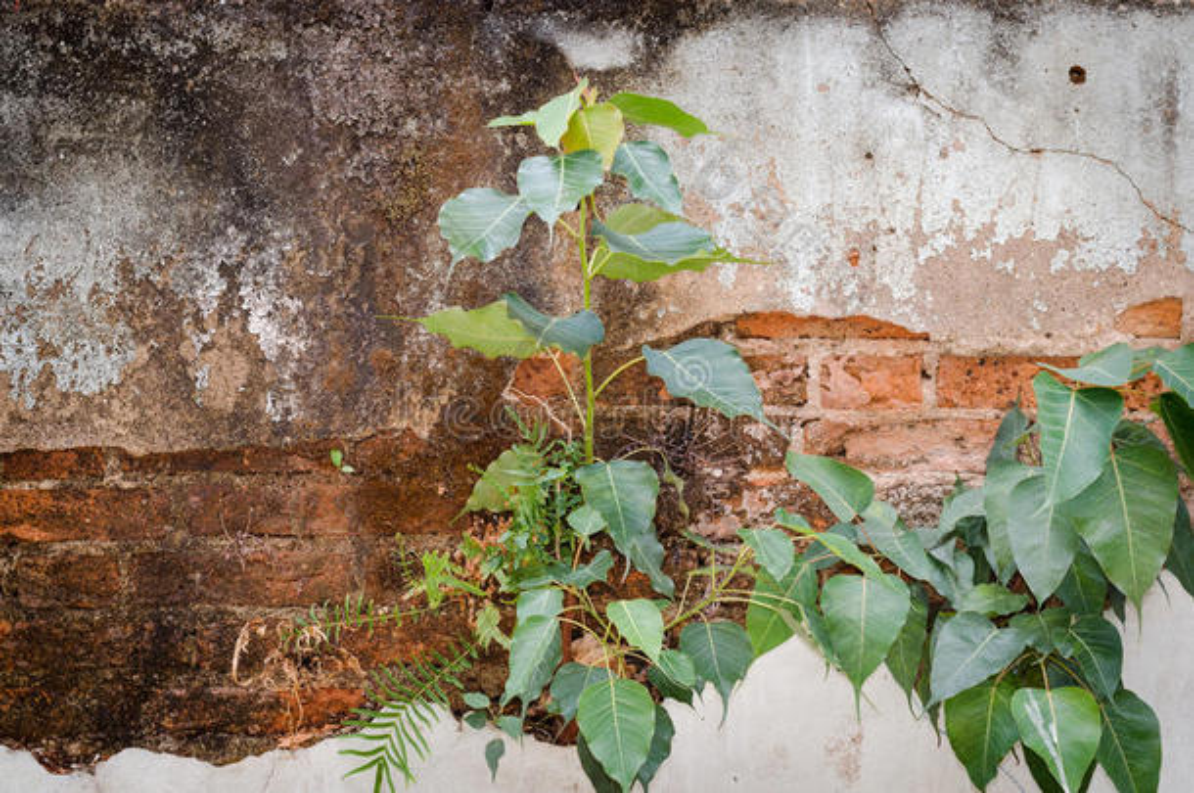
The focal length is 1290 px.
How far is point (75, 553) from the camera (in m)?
1.36
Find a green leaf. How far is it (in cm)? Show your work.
Pixel: (644, 265)
Edges: (601, 243), (762, 263)
Apparent size = √((762 − 601)² + (263 − 243)²) = 162 px
Physical size ≈ 15.0 cm
Depth = focal length × physical size / apparent size = 1290 × 15.0 / 162 = 119.4 cm
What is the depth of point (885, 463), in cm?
133.1
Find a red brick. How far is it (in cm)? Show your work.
Pixel: (243, 574)
Edges: (130, 576), (353, 574)
Apparent size = √((353 − 130)² + (576 − 574)²) = 223 px
Physical size ≈ 23.2 cm
Depth = focal length × physical size / apparent size = 1290 × 23.2 / 223 = 134.2 cm
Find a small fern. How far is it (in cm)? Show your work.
Pixel: (341, 621)
Edges: (278, 633), (429, 609)
Apparent size = √((429 − 278)² + (633 − 609)²) = 153 px
Physical size ≈ 15.7 cm
Depth = focal length × physical size / apparent size = 1290 × 15.7 / 153 = 132.4 cm
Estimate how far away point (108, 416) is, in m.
1.35
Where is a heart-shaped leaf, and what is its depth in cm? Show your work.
Pixel: (1130, 517)
Edges: (1124, 592), (1138, 447)
Apparent size = √((1138 − 1124)² + (592 − 447)²) = 146 px
Physical size ≈ 12.4 cm
Depth = focal length × physical size / apparent size = 1290 × 12.4 / 146 = 109.6 cm
